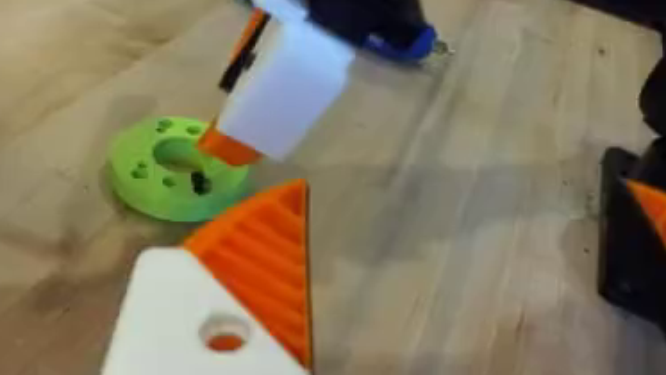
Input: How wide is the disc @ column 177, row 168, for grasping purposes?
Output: approx. 8.7 cm
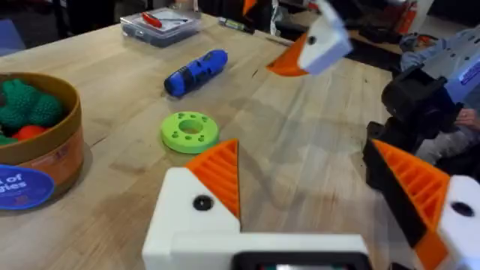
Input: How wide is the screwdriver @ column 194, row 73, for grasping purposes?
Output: approx. 4.9 cm
